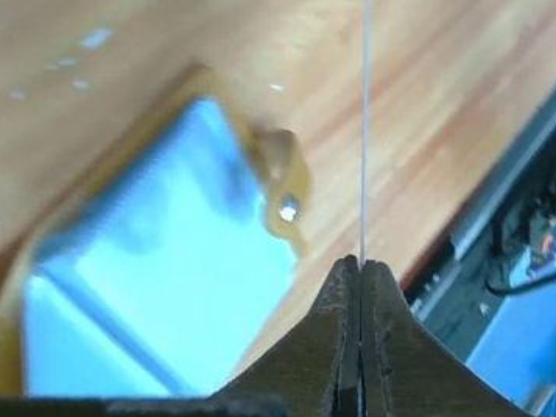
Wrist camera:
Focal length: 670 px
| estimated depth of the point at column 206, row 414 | 1.3 inches |
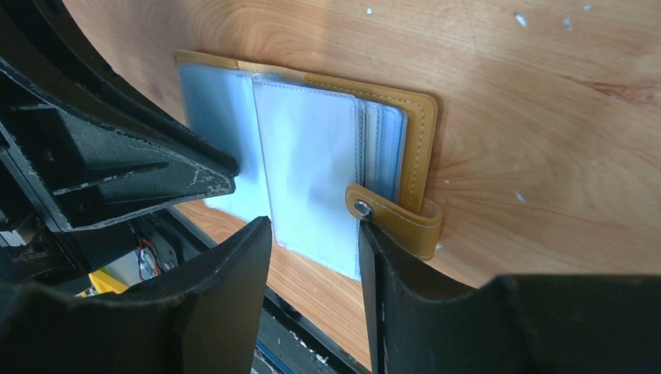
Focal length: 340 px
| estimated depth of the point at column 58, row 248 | 12.8 inches |
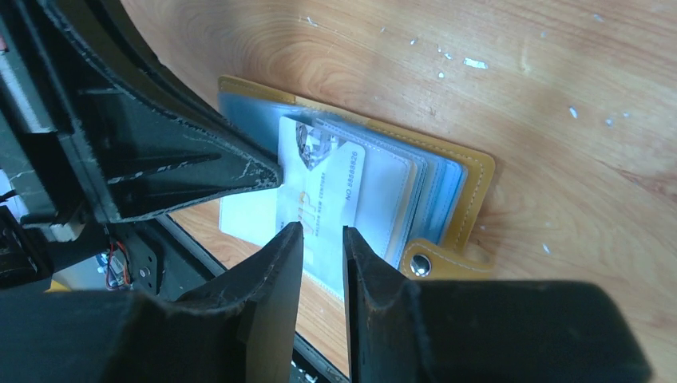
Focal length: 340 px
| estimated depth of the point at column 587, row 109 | 4.5 inches |
